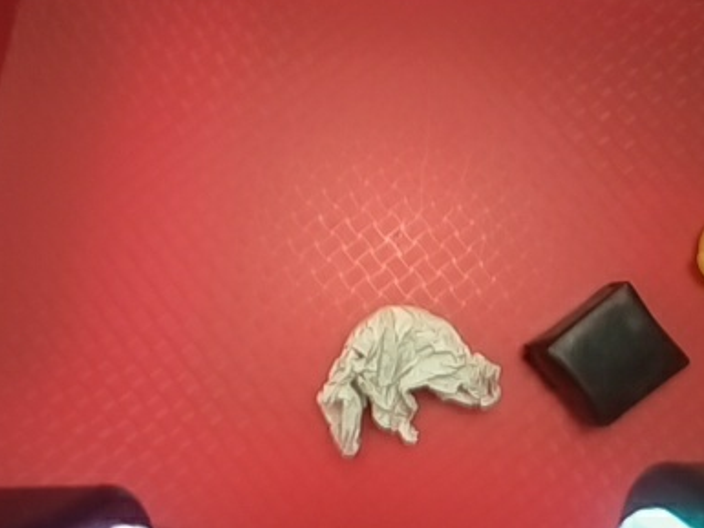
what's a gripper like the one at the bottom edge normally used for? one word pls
Grasping
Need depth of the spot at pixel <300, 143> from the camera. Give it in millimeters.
306 mm
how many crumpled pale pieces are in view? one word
One
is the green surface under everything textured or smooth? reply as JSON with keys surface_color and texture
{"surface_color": "red, not green", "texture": "textured, woven-like pattern"}
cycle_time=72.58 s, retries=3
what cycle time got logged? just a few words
72.58 s
